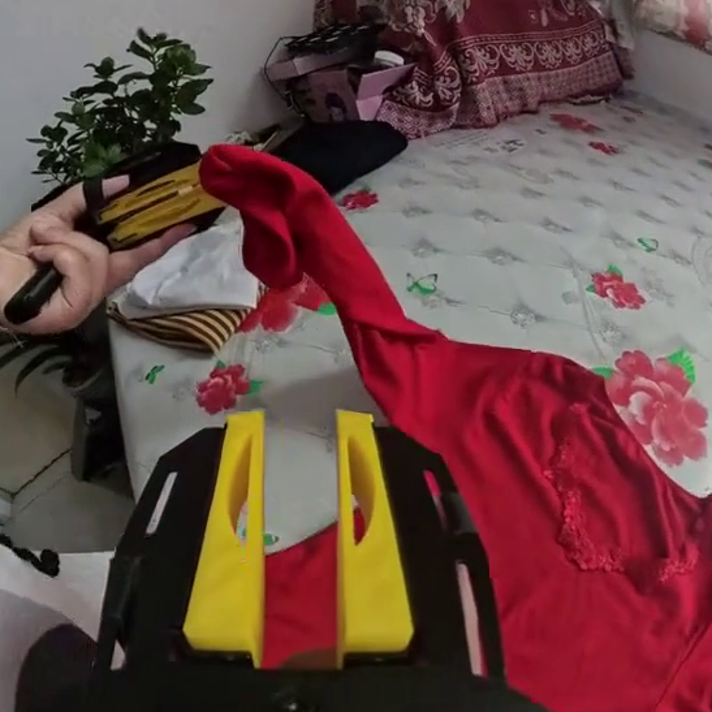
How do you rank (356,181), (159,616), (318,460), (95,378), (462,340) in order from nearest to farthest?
(159,616) < (318,460) < (462,340) < (356,181) < (95,378)

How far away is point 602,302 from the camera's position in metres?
0.430

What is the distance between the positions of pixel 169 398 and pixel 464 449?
1.207 ft

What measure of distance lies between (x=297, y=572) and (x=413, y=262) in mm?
429

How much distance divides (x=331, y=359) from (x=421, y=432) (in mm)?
146

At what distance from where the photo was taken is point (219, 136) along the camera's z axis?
1031 millimetres

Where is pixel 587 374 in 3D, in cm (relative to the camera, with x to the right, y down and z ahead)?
(24.6, 0.9, 35.4)

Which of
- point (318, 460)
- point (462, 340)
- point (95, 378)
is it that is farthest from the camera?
point (95, 378)

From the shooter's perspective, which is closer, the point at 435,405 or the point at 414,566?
the point at 414,566

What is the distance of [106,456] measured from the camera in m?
0.955

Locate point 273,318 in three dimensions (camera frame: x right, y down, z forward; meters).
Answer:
(-0.113, -0.055, 0.506)

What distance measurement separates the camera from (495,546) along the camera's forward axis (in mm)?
272

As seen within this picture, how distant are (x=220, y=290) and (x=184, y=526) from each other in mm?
452

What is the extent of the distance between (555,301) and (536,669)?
399mm

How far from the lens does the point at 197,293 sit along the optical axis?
479mm

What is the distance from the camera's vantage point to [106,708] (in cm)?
2.7

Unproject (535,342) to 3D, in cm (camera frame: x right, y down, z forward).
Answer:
(20.7, -2.1, 40.5)

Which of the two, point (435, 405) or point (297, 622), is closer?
point (297, 622)

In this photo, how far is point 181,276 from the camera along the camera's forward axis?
1.659 ft

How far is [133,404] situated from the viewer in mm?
451

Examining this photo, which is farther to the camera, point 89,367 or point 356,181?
point 89,367

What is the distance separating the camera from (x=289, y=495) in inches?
13.09

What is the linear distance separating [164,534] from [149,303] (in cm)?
51.6
